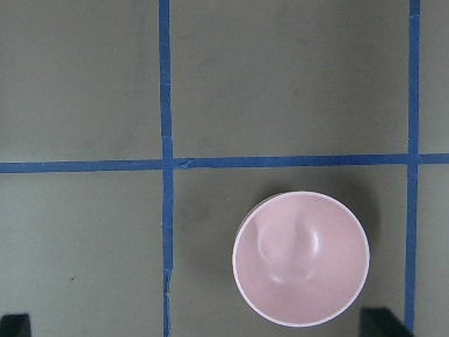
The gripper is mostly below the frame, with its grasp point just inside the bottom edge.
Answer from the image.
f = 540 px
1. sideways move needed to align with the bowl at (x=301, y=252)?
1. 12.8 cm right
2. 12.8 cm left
1.
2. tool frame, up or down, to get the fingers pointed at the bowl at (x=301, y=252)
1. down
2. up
1.
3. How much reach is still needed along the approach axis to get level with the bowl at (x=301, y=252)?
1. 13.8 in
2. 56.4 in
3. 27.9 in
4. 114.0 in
1.
